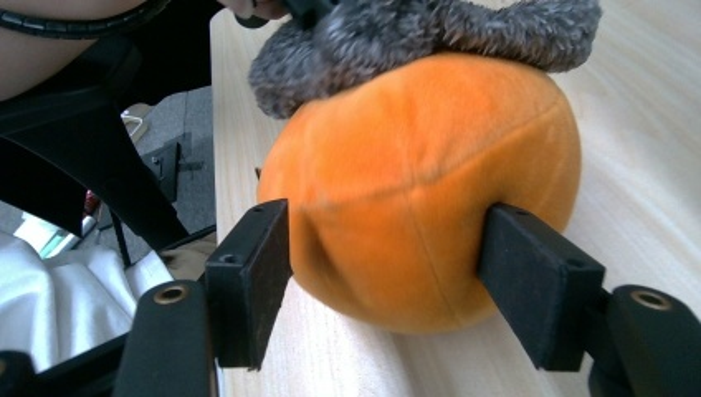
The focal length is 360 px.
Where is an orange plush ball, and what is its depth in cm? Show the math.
Location: (443, 141)
Opposite edges: (383, 74), (479, 319)
Apparent size = sqrt((479 - 383)^2 + (319 - 74)^2) = 263 px
True size ≈ 8.1 cm
Distance from the camera = focal length * true size / apparent size = 360 * 8.1 / 263 = 11.1 cm
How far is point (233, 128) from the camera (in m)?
0.296
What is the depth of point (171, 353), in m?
0.051
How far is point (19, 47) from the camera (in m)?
0.285
